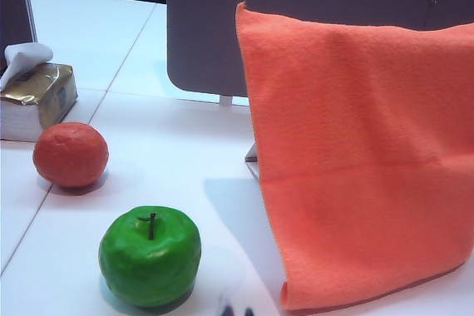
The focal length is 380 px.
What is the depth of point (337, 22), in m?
0.614
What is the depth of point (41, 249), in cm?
35.4
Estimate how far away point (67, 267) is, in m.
0.341
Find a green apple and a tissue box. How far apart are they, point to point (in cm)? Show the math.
Green apple: pixel (150, 257), depth ≈ 28.5 cm
Tissue box: pixel (36, 98), depth ≈ 47.1 cm
Offset across the image ≈ 25.6 cm
Depth offset = 47.1 − 28.5 = 18.6 cm
Total distance = √(offset across the image² + depth offset²) = √(25.6² + 18.6²) = 31.6 cm
